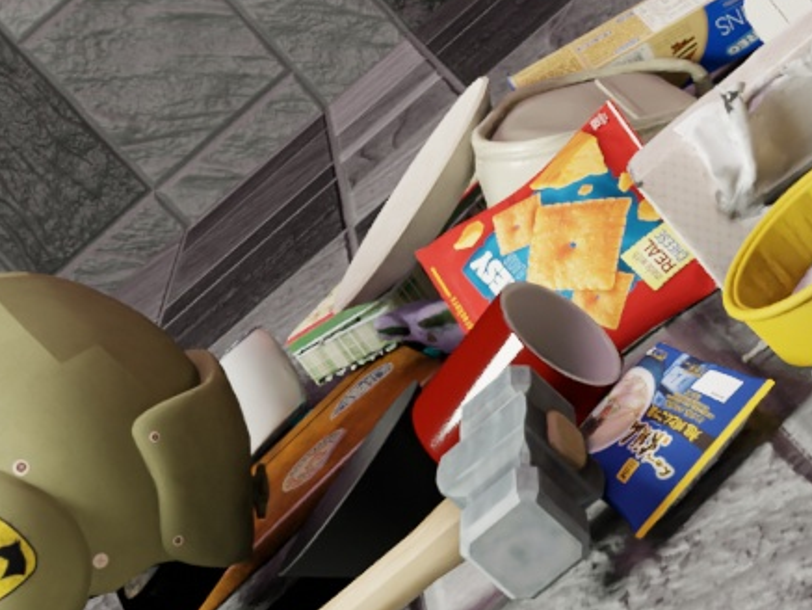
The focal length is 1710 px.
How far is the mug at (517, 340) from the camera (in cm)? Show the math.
Endpoints: (573, 301), (436, 461)
Physical size ~ 10.7 cm
Size in pixels = sqrt((573 - 436)**2 + (461 - 301)**2) = 211 px
Distance = focal length * physical size / size in pixels = 1710 * 10.7 / 211 = 86.7 cm
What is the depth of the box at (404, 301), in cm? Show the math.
Endpoints: (288, 353), (479, 197)
Physical size ~ 18.8 cm
Size in pixels = sqrt((479 - 288)**2 + (353 - 197)**2) = 247 px
Distance = focal length * physical size / size in pixels = 1710 * 18.8 / 247 = 130.2 cm
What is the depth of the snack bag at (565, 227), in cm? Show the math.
Endpoints: (442, 299), (652, 130)
Physical size ~ 15.0 cm
Size in pixels = sqrt((652 - 442)**2 + (299 - 130)**2) = 270 px
Distance = focal length * physical size / size in pixels = 1710 * 15.0 / 270 = 95.0 cm
